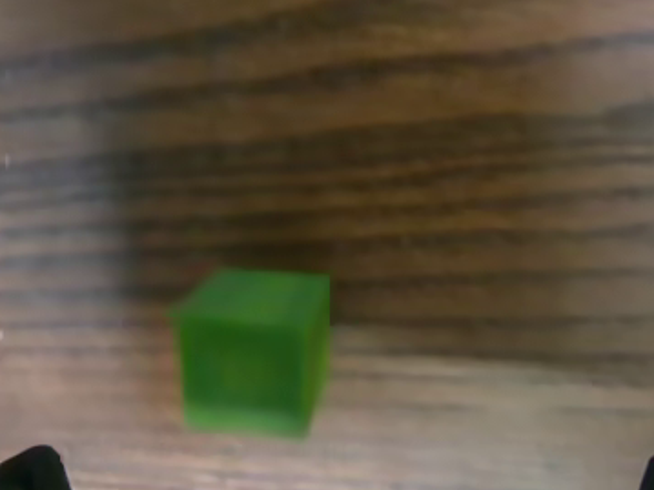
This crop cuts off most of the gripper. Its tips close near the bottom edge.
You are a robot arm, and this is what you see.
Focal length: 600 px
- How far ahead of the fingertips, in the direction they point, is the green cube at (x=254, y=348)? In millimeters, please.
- 21 mm
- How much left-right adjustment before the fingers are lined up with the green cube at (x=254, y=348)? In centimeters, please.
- Left: 1.8 cm
